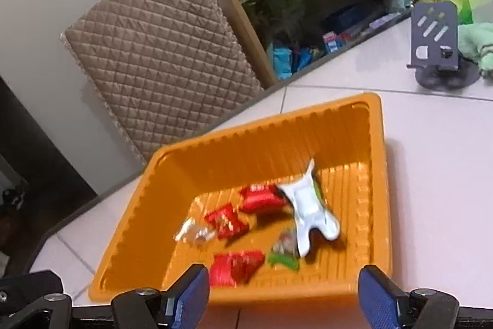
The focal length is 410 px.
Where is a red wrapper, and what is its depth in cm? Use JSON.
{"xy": [225, 220], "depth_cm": 41.6}
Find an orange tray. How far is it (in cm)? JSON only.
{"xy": [195, 175], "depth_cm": 48.6}
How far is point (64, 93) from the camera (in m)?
1.253
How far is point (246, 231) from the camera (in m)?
0.422
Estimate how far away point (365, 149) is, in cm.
41.2
